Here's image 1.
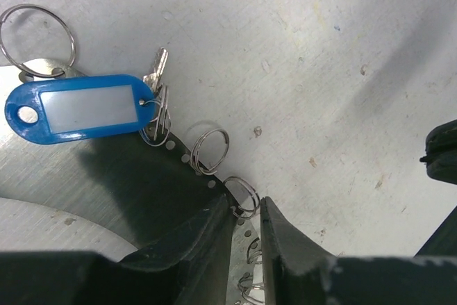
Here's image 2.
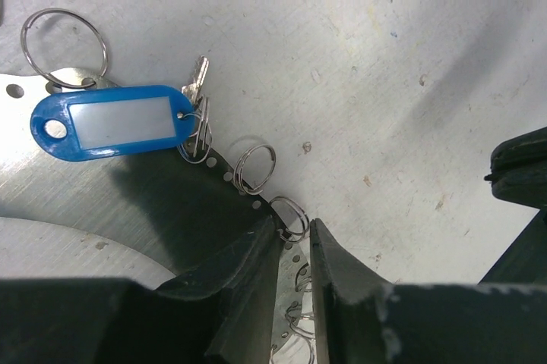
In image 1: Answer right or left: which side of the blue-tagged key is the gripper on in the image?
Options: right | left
right
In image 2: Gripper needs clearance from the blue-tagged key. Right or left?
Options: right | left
right
